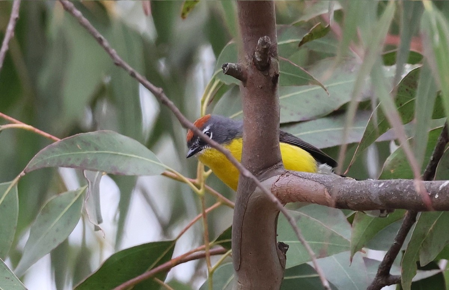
**Question:** Estimate the camera's range to the green leaf at pixel (307, 94). Round it. Don't use digits.
**Answer:** Forty-three centimetres.

**Question:** Camera-to-drooping leaf at pixel (98, 155) range? Round it. Don't use digits.
**Answer:** Thirty-six centimetres.

**Question:** Please determine whether the small bird at pixel (234, 143) is closer to the camera than point (96, 148). Answer yes or no.
**Answer:** No.

**Question:** Range to point (289, 5)? Round it. Don't use digits.
**Answer:** Fifty-one centimetres.

**Question:** Distance from the small bird at pixel (234, 143) to the green leaf at pixel (307, 94)? Round it. Don't use digits.
**Answer:** Seven centimetres.

**Question:** Depth to point (121, 93), please. Round it. Don't use digits.
**Answer:** Forty-six centimetres.

